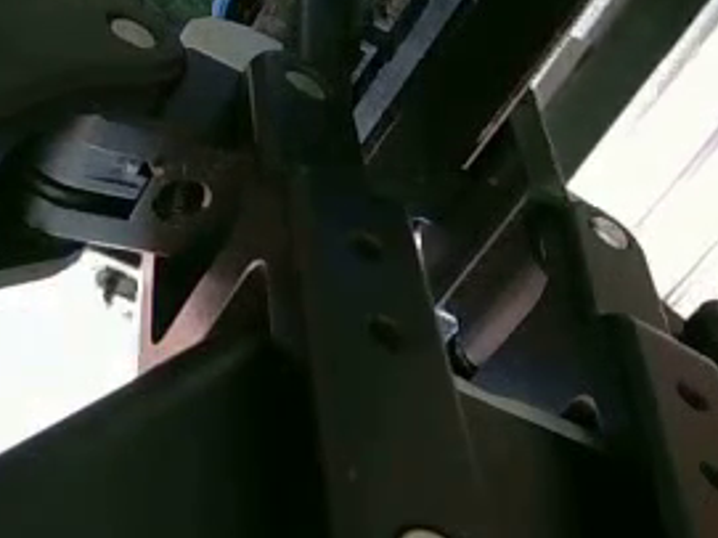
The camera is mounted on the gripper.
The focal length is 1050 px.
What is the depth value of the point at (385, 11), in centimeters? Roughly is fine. Maybe 13 centimeters.
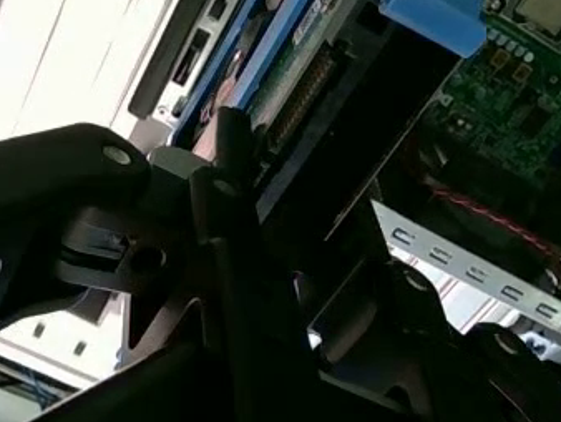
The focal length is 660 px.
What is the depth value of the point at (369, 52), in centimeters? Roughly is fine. Maybe 12 centimeters.
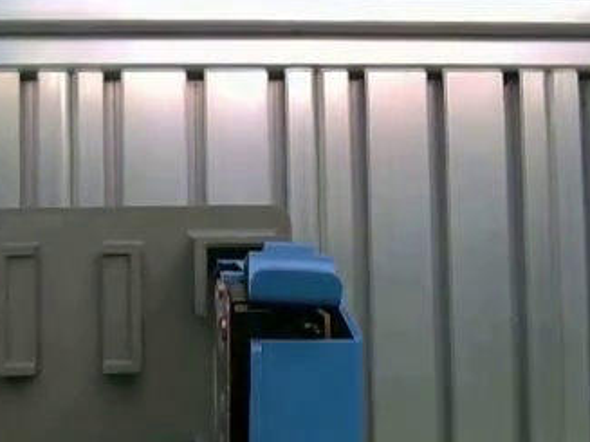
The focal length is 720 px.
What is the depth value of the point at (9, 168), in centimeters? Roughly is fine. Maybe 32 centimeters.
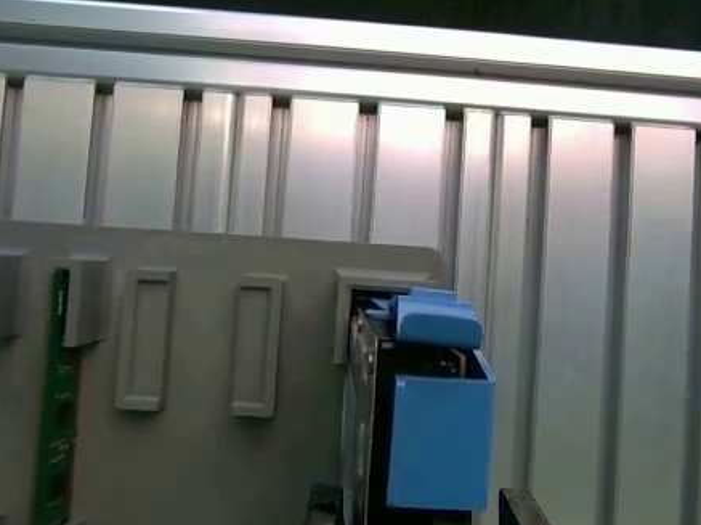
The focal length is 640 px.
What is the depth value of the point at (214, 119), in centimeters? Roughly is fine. Maybe 28 centimeters.
